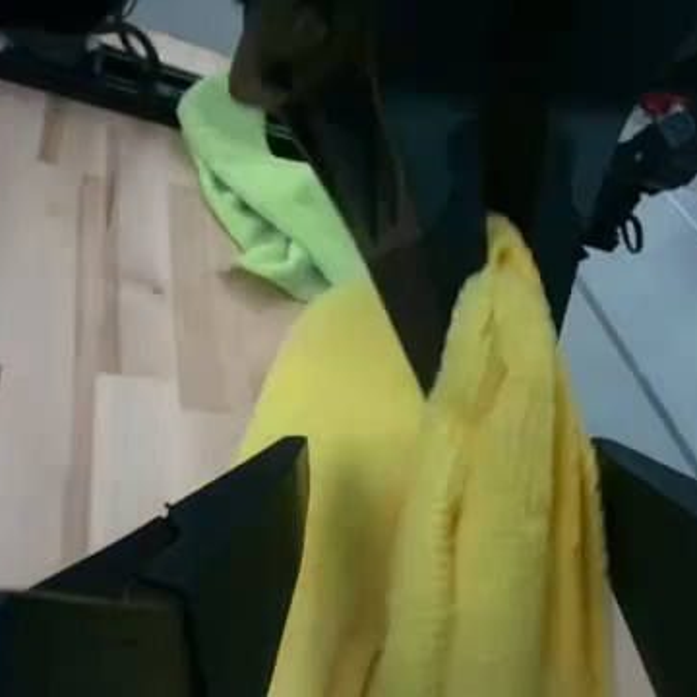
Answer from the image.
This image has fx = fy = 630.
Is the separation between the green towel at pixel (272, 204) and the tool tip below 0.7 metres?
Yes.
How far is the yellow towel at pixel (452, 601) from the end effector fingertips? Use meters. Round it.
0.03
